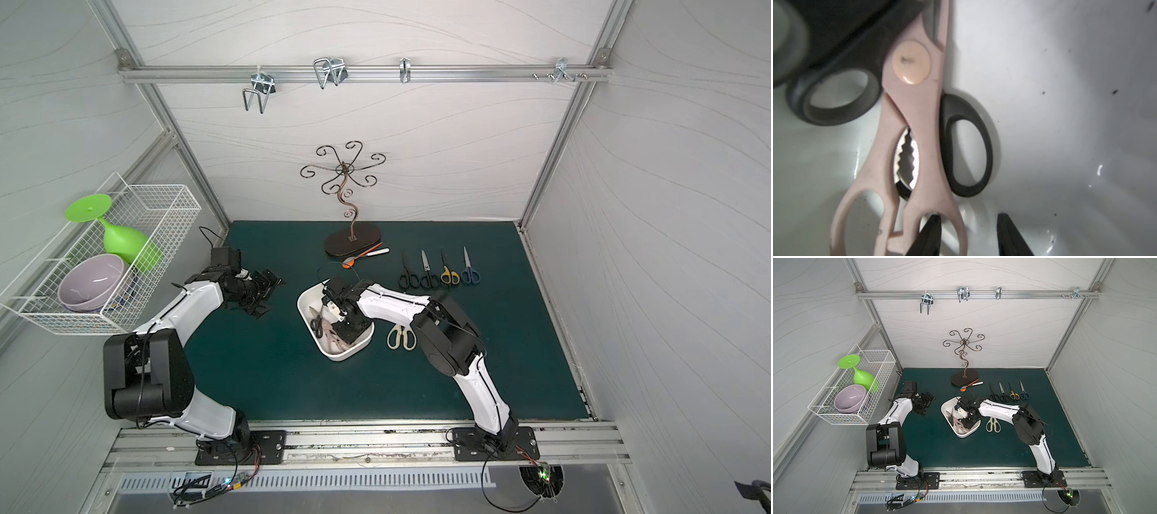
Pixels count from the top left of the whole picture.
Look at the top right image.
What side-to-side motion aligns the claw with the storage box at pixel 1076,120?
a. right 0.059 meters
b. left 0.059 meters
a. right 0.059 meters
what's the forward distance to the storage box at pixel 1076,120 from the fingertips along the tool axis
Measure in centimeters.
1.5 centimeters
